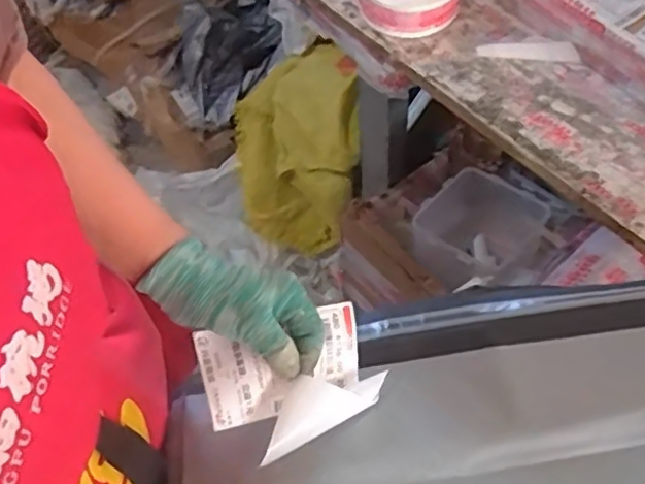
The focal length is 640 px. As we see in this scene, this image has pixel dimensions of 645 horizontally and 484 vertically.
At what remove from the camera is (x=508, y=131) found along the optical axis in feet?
2.398

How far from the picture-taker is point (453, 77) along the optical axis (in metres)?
0.784

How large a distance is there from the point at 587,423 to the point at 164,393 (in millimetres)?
361

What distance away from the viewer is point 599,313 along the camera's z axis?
0.557 metres

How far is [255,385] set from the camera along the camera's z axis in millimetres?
479

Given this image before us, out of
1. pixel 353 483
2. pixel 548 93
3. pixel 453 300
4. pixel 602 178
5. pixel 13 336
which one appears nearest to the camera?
pixel 13 336

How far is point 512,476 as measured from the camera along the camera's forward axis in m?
0.501

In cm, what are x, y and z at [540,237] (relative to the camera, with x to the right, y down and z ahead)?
(34.0, -0.5, 99.3)

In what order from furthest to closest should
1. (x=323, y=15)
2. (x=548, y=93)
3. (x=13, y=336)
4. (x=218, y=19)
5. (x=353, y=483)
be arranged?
(x=218, y=19) → (x=323, y=15) → (x=548, y=93) → (x=353, y=483) → (x=13, y=336)

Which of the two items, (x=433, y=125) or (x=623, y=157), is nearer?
(x=623, y=157)

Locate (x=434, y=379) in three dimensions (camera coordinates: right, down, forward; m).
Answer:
(0.098, 0.120, 0.549)

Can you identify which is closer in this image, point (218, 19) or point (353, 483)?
point (353, 483)

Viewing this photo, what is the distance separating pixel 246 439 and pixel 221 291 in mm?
151

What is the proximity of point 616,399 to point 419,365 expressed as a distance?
168 mm

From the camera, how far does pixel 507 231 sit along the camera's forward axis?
1.021 m

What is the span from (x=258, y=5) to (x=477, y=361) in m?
1.287

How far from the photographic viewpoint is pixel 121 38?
5.533 feet

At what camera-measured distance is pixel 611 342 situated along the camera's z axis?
1.787 ft

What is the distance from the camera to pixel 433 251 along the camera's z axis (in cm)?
92.8

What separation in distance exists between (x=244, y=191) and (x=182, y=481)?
872 mm

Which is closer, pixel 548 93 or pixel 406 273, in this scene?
pixel 548 93

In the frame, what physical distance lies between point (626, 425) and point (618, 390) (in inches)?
1.18

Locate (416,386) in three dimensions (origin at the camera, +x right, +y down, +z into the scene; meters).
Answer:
(0.082, 0.126, 0.545)
